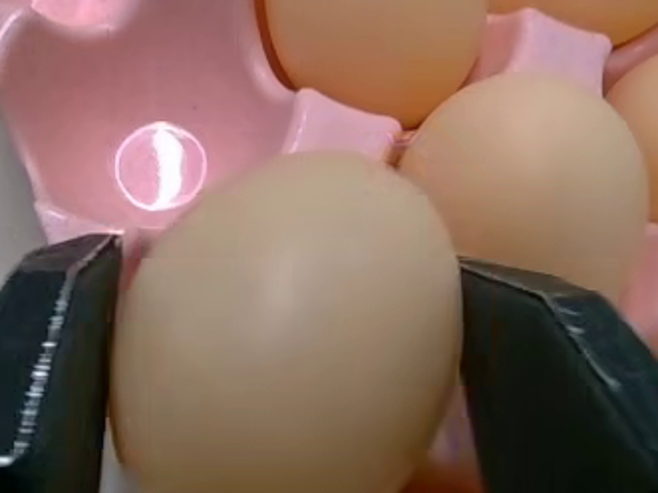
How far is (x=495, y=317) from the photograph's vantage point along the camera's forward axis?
88 mm

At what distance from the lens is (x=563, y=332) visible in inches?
2.98

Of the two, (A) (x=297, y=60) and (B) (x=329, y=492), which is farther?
(A) (x=297, y=60)

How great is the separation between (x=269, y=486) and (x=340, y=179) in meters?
0.035

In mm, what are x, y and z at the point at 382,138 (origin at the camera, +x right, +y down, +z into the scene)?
(8, -18, 129)

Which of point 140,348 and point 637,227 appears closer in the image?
point 140,348

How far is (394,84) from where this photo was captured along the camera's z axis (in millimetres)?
132

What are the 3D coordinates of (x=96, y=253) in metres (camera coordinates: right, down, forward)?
(-0.026, 0.001, 0.087)

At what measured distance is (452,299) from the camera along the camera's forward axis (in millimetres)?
91

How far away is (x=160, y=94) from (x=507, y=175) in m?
0.063

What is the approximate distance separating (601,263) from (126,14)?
8.7 cm

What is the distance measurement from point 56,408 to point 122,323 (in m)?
0.025

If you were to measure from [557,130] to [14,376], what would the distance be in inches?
3.31

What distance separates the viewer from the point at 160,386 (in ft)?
0.261

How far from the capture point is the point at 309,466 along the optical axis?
7.8cm

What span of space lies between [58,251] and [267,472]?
3.4cm

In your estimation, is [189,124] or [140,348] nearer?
[140,348]

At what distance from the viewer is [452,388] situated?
0.094 m

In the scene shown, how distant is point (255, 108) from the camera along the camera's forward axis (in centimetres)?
13.6

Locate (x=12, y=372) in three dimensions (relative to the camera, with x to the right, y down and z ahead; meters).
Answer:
(-0.026, 0.011, 0.063)

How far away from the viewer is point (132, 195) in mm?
134
